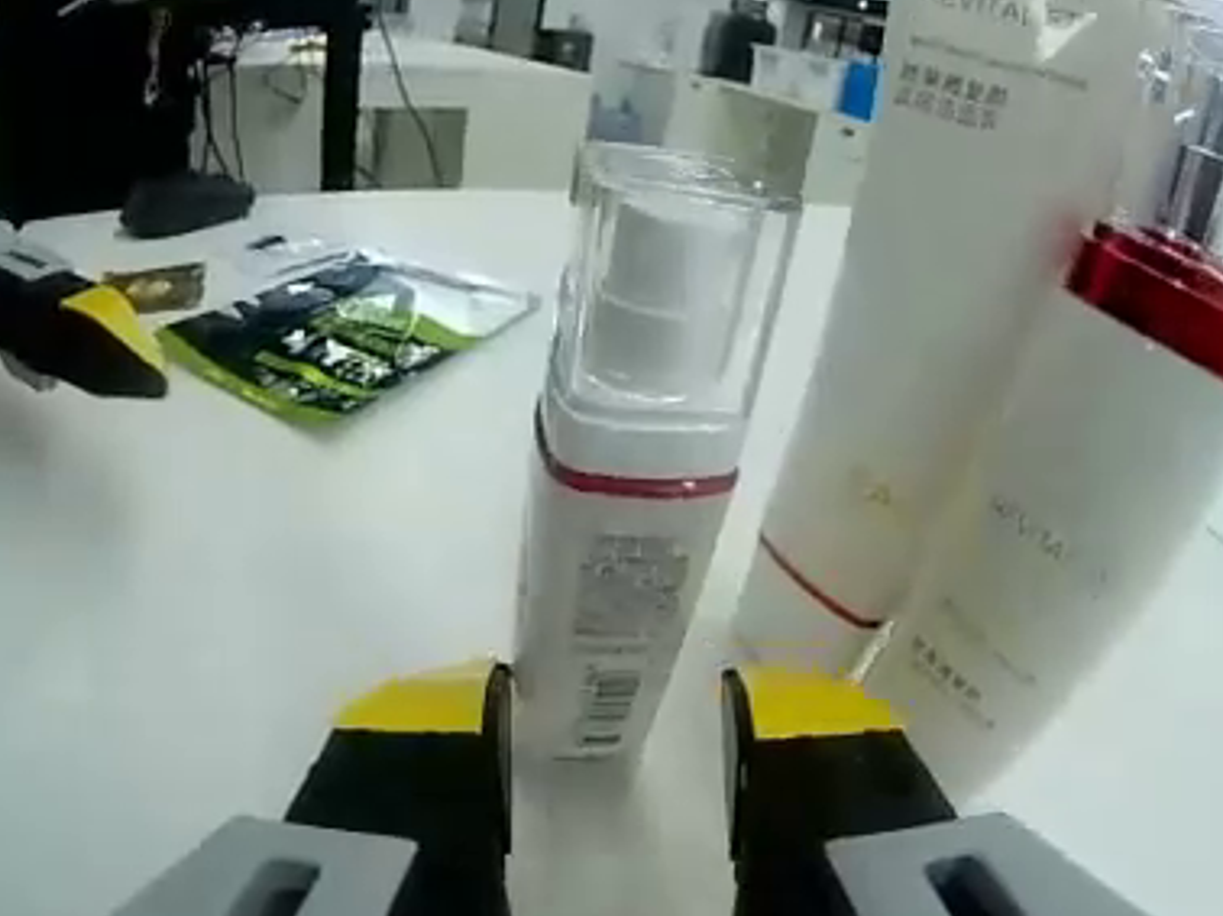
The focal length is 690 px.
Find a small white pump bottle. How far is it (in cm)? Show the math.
Position in the image: (629, 477)
Opposite edges: (536, 438), (735, 482)
Size in pixels = √((735 − 536)² + (482 − 438)²) = 204 px
True size ≈ 2.9 cm
Distance = focal length × true size ÷ size in pixels = 690 × 2.9 ÷ 204 = 9.8 cm
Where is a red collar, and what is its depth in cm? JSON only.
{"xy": [1179, 305], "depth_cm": 6.7}
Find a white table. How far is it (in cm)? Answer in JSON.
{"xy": [121, 652], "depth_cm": 12.7}
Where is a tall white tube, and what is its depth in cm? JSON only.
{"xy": [959, 228], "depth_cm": 10.8}
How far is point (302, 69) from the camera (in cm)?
152.1
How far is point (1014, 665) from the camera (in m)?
0.092
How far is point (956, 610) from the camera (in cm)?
10.3
